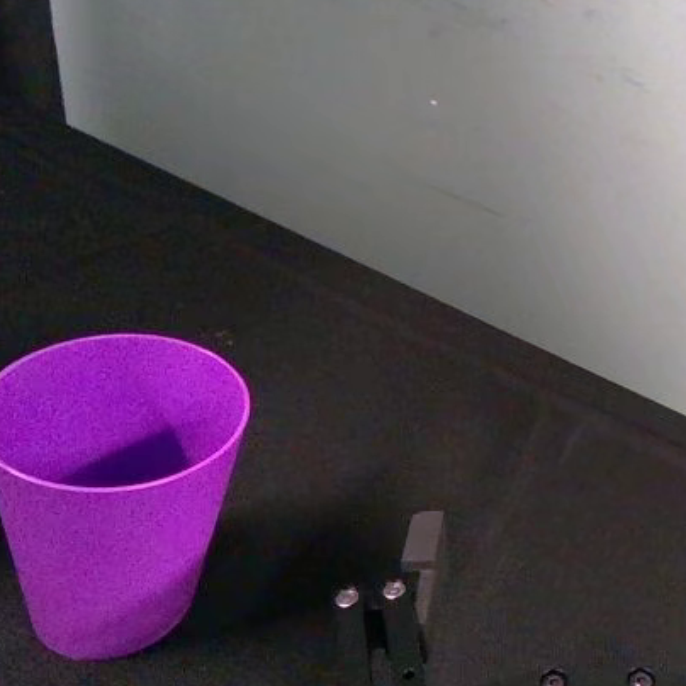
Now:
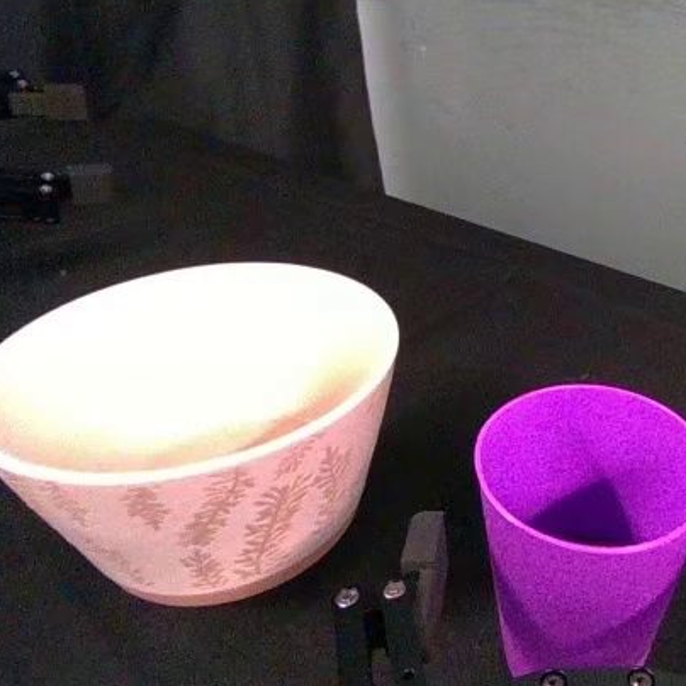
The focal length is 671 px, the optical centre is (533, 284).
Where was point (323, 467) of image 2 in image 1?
out of view
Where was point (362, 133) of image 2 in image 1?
[37, 36]
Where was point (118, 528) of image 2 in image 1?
out of view
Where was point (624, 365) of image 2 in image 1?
[269, 329]
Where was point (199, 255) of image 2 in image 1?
out of view
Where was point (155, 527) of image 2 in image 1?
out of view
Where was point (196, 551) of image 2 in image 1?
out of view
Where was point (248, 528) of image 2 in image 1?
out of view
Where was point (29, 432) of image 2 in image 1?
out of view
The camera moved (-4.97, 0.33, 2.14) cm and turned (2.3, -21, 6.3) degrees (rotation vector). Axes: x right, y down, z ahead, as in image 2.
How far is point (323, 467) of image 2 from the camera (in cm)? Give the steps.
Match in image 1: out of view, so can't triangulate
Depth ≈ 20.8 cm
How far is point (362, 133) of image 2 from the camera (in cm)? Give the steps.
Match in image 1: (37, 36)
Lens distortion: too large to triangulate
Depth ≈ 86.8 cm
